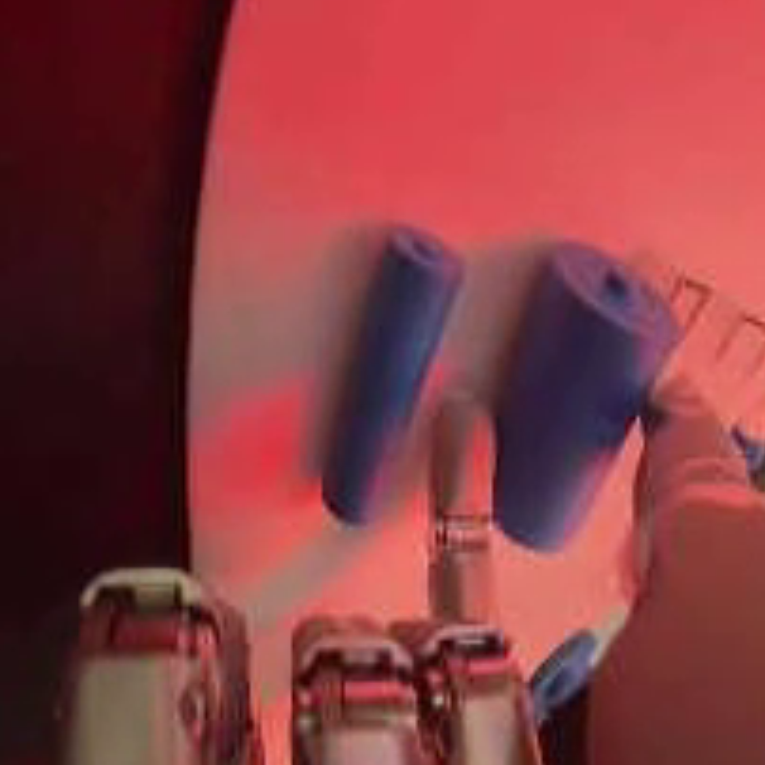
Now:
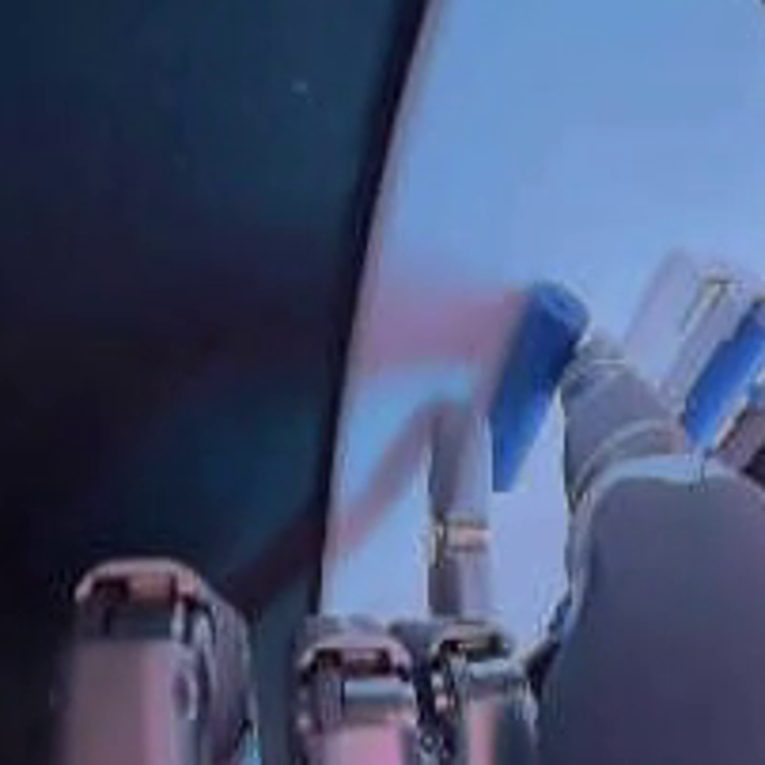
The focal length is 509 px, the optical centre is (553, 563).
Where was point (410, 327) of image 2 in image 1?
[272, 264]
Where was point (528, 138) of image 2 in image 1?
[427, 29]
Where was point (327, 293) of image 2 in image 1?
[156, 199]
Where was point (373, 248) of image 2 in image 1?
[211, 141]
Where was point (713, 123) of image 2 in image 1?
[689, 84]
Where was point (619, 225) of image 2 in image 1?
[568, 189]
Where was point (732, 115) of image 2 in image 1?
[713, 83]
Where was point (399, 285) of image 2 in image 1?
[251, 200]
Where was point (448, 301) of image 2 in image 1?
[325, 237]
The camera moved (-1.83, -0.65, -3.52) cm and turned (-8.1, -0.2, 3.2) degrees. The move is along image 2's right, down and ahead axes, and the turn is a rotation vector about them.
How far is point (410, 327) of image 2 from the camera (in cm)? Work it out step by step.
Match in image 1: (272, 264)
Lens distortion: too large to triangulate
Depth by eye ≈ 10.0 cm
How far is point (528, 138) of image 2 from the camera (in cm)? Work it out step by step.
Match in image 1: (427, 29)
Lens distortion: too large to triangulate
Depth by eye ≈ 8.7 cm
